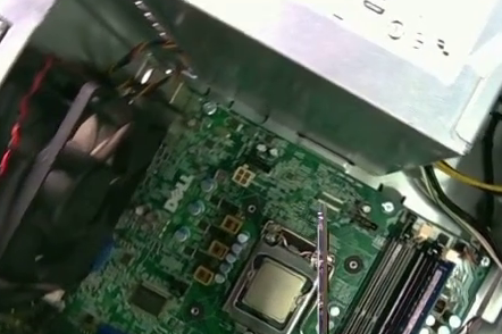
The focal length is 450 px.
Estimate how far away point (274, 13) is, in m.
0.151
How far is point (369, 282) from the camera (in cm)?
28.7
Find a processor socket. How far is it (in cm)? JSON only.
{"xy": [274, 292], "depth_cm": 28.4}
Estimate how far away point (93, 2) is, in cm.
17.9
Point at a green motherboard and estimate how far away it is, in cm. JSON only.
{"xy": [193, 315], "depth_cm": 28.8}
